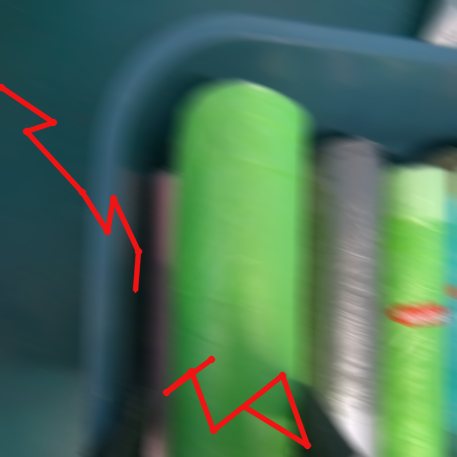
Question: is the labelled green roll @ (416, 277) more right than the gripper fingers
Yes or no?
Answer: Yes

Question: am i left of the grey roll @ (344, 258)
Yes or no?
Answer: Yes

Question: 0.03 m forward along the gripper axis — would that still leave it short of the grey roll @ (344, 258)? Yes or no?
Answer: Yes

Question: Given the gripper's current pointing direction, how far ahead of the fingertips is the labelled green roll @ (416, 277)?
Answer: 0.047 m

